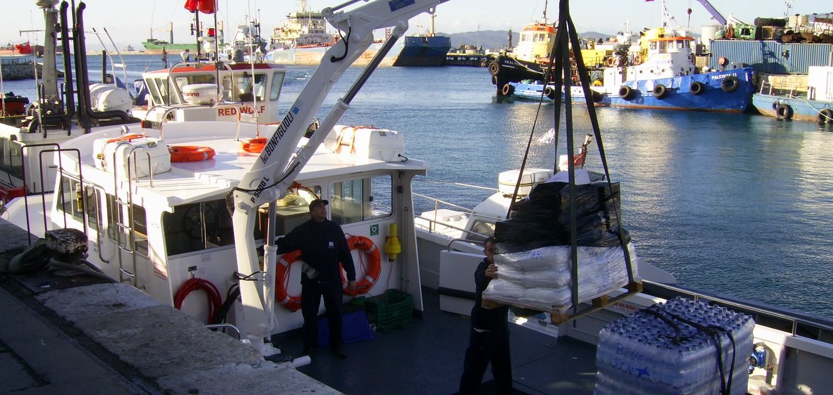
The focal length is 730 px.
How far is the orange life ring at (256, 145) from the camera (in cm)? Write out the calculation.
Endpoints: (241, 143), (266, 143)
Real span ≈ 29.0 cm
Apparent span = 266 - 241 = 25 px
Depth = focal length × real span / apparent span = 730 × 29.0 / 25 = 846.8 cm
